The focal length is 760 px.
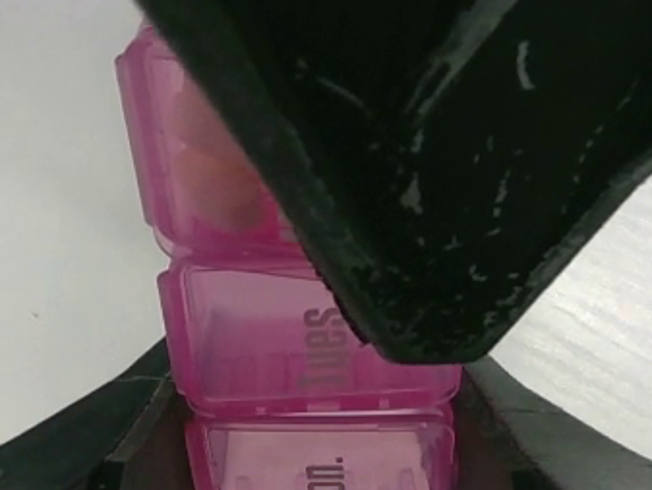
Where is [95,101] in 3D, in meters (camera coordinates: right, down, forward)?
(-0.070, -0.043, 0.227)

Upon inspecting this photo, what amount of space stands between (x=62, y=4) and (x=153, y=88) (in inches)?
6.27

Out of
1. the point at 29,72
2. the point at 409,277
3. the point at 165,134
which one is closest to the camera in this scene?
the point at 409,277

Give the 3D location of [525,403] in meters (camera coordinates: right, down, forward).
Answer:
(0.026, 0.021, 0.100)

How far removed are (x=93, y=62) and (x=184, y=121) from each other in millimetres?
153

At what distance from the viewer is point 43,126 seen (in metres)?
0.23

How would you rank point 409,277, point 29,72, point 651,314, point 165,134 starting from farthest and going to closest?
point 29,72, point 651,314, point 165,134, point 409,277

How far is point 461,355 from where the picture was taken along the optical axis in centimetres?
7.4

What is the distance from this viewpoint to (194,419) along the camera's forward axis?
0.354ft

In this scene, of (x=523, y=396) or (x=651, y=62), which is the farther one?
(x=523, y=396)

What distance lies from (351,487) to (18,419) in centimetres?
16.8

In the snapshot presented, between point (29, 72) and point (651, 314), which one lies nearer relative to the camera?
point (651, 314)

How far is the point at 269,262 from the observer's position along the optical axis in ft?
0.31

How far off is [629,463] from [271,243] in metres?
0.05

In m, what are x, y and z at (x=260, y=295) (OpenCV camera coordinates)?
(-0.009, 0.006, 0.098)

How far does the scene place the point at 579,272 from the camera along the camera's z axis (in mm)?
210

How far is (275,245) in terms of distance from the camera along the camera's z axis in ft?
0.31

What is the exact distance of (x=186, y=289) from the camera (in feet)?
0.32

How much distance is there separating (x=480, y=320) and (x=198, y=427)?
5.3 centimetres

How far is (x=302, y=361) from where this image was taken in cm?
10.2

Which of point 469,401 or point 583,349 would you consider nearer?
point 469,401

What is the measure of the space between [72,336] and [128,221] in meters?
0.04

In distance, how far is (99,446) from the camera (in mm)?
85
